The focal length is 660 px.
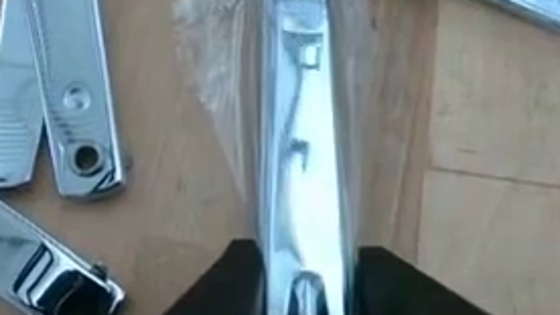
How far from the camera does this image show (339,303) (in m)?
0.098

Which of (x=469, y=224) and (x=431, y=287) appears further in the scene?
(x=469, y=224)

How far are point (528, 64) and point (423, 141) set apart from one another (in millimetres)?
26

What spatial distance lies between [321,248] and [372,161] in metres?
0.024

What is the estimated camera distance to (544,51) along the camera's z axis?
0.128 meters

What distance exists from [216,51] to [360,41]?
0.027 meters

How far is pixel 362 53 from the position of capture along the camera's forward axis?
0.125 meters

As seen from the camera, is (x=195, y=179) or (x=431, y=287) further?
(x=195, y=179)

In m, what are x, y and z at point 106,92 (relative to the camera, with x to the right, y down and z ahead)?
(-0.030, -0.011, 0.112)

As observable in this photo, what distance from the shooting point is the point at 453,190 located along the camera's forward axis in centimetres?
11.8

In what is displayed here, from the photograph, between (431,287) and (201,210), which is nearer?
(431,287)

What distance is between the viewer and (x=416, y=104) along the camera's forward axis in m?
0.122

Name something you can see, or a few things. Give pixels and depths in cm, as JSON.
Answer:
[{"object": "clipper", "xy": [305, 153], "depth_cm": 10.7}]

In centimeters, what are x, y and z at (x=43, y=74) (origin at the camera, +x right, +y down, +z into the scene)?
(-4.1, -1.4, 11.1)

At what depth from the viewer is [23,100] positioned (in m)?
0.110

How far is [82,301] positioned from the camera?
0.325 ft

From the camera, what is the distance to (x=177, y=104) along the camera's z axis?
118 mm

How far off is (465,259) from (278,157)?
0.121 feet
